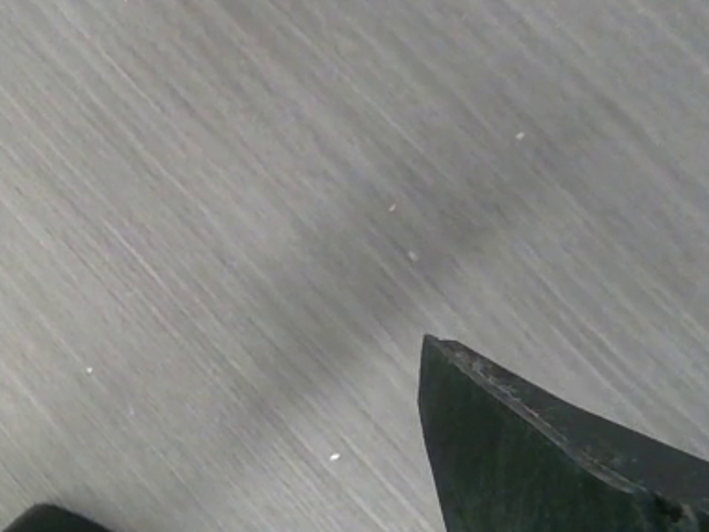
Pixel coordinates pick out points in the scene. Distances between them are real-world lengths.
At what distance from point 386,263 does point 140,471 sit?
14.4 centimetres

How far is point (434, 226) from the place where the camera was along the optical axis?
0.34m

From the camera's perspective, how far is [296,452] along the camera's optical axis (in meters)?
0.35

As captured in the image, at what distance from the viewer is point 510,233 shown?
34.3 centimetres

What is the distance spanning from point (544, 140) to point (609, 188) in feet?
0.10

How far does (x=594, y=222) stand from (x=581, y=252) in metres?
0.01

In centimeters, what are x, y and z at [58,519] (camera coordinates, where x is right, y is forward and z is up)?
(-13.3, 34.5, -11.5)

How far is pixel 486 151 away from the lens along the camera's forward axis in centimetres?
34.3

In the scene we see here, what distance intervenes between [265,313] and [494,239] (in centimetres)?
10.0

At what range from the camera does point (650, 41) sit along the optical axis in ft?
1.11

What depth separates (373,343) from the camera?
0.35 meters

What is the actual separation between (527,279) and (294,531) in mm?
144

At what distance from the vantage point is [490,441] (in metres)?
0.12

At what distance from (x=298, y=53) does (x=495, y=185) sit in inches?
3.91

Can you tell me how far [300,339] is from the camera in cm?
34.8

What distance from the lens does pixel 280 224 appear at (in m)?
0.35

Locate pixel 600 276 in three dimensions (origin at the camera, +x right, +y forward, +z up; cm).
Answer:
(9.5, 34.2, -0.4)

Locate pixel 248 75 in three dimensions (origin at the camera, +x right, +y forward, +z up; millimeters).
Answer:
(-47, 347, 83)
